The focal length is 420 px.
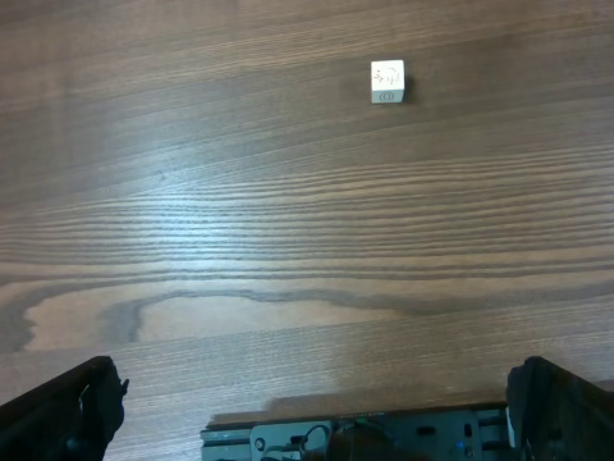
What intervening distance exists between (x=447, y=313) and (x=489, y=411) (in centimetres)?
8.9

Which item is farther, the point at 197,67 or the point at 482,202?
the point at 197,67

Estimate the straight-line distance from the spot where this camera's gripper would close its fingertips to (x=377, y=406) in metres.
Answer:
0.323

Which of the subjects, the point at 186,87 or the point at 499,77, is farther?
the point at 186,87

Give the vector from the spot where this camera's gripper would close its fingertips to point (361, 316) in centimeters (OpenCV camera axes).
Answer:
(5.0, 4.9, 30.1)

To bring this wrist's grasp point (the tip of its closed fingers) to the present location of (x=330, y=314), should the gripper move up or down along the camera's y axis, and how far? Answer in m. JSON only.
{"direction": "down", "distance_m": 0.047}

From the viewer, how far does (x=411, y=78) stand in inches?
16.45

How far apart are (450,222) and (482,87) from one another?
14.0cm

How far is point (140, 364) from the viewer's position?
423 millimetres

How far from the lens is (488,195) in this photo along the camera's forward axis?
0.392 meters

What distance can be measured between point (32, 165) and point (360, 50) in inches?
14.94

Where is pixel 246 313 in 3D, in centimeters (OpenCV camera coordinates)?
(-6.0, 8.2, 41.3)

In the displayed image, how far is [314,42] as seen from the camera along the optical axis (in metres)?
0.438

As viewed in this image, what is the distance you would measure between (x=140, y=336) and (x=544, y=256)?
1.320 ft

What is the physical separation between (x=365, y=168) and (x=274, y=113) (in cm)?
11.2

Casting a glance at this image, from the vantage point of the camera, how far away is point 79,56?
1.570 ft

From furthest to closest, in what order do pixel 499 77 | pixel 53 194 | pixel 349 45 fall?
pixel 53 194, pixel 349 45, pixel 499 77

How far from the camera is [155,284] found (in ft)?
1.411

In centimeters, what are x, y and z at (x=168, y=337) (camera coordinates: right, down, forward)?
(-13.9, 10.7, 42.1)

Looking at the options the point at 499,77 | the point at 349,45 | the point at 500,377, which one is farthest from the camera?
the point at 349,45

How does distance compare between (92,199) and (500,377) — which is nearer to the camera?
(500,377)

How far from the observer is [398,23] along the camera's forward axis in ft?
1.403

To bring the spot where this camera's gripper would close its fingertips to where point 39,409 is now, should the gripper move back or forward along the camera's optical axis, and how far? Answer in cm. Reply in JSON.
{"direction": "back", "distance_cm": 2.4}

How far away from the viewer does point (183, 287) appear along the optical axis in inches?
16.75

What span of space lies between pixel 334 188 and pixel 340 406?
0.209 m

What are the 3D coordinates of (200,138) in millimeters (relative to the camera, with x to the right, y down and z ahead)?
(-112, -96, 443)

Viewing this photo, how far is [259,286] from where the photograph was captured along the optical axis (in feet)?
1.359
